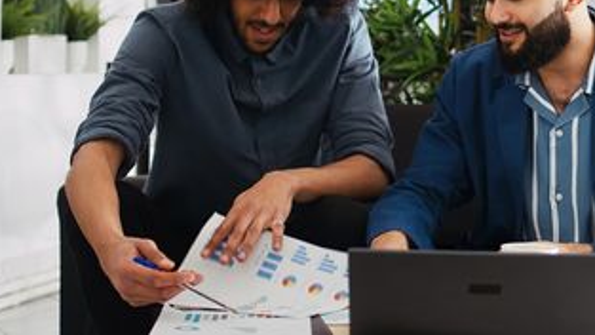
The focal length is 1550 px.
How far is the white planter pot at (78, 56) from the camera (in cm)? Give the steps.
Edges: (78, 40), (78, 72)
Physical size ≈ 13.9 cm
Apparent size = 72 − 40 = 32 px
Depth = focal length × physical size ÷ apparent size = 1550 × 13.9 ÷ 32 = 673.3 cm
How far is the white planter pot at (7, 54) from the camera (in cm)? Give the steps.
Edges: (7, 39), (7, 73)
Physical size ≈ 13.8 cm
Apparent size = 73 − 39 = 34 px
Depth = focal length × physical size ÷ apparent size = 1550 × 13.8 ÷ 34 = 629.1 cm
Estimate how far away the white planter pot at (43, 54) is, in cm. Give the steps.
Edges: (13, 54), (67, 54)
Physical size ≈ 22.0 cm
Apparent size = 67 − 13 = 54 px
Depth = focal length × physical size ÷ apparent size = 1550 × 22.0 ÷ 54 = 631.5 cm
